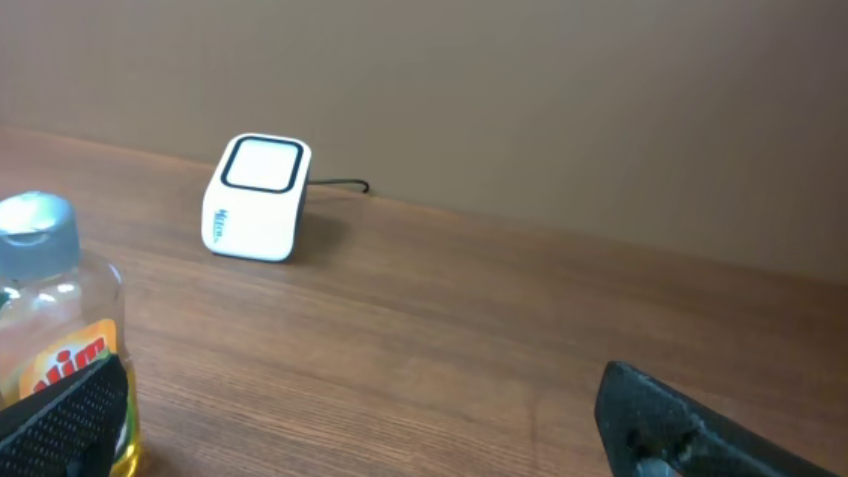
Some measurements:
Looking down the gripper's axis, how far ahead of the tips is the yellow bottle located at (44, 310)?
87 millimeters in the pointing direction.
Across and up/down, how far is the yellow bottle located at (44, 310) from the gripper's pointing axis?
It's 129 millimeters to the left and 49 millimeters down in the gripper's frame.
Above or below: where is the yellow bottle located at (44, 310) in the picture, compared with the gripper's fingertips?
In the picture, the yellow bottle located at (44, 310) is above the gripper's fingertips.
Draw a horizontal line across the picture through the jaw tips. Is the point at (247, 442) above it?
No.
